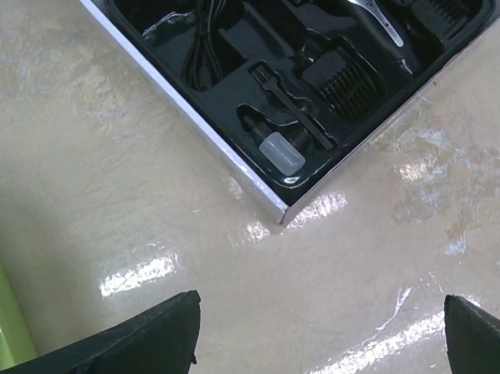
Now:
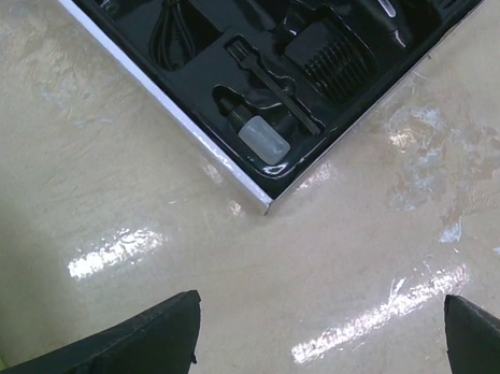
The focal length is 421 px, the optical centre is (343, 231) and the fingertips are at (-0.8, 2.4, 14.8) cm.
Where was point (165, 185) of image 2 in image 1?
[190, 194]
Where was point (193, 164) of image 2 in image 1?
[215, 177]
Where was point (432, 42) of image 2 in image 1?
[437, 68]
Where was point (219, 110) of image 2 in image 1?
[242, 126]
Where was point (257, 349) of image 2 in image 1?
[270, 351]
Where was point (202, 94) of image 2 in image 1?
[227, 111]
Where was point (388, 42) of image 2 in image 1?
[396, 69]
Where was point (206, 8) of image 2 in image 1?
[234, 38]
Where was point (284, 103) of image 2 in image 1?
[301, 121]
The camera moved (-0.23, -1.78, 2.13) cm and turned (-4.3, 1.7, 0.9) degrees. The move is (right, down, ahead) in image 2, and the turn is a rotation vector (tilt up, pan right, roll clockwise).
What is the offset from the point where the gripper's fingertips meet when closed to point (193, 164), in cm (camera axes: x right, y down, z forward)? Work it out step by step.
In image 1: (215, 177)
Lens distortion: small
Without the rotation = (215, 177) rotated by (4.3, -1.7, -0.9) degrees = (198, 146)
Shift in y = 146 - 164 = -18 px
Pixels from centre = 146 - 231 = -85 px
Depth = (focal length * move down - pixels from centre * move ahead) / shift = (421 * (-1.78) - (-85) * 2.13) / (-18) = (-749.38 - (-181.05)) / (-18) = -568.33 / (-18) = 31.6 cm
Right of the camera = (x - centre x) * depth / focal length = (193 - 343) * 31.6 / 421 = -11.3 cm
Down from the camera = (y - centre y) * depth / focal length = (164 - 231) * 31.6 / 421 = -5.0 cm
Offset = (right, down, depth) - fingertips = (-11.3, -5.0, 31.6) - (-0.8, 2.4, 14.8) = (-10.5, -7.4, 16.8) cm
Would closing now pinch that exact spot? no
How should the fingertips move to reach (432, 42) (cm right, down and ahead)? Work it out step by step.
In image 1: (437, 68)
Lens distortion: small, but the point shifts too little to triangulate reliably
Estimated depth ≈ 30.6 cm
Right of the camera ≈ 6.6 cm
Down from the camera ≈ -13.9 cm
Offset = (right, down, depth) - fingertips = (6.6, -13.9, 30.6) - (-0.8, 2.4, 14.8) = (7.4, -16.3, 15.8) cm
Would closing now pinch that exact spot? no
